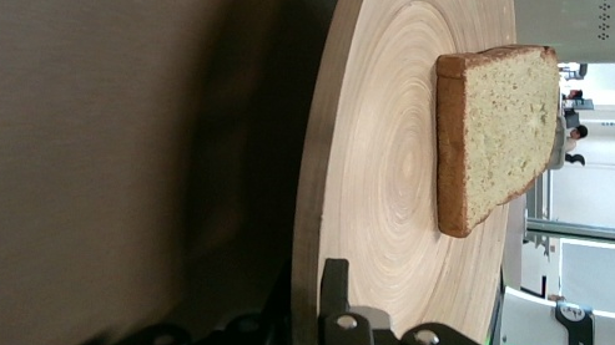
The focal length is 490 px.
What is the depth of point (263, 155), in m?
0.173
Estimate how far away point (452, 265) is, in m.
0.314
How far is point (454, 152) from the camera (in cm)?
29.1
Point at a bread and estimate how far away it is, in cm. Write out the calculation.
Location: (499, 92)
Endpoints: (497, 48), (498, 205)
Apparent span = sqrt((498 - 497)**2 + (205 - 48)**2) = 157 px
Physical span ~ 10.4 cm
Depth = focal length * physical span / apparent span = 490 * 10.4 / 157 = 32.5 cm
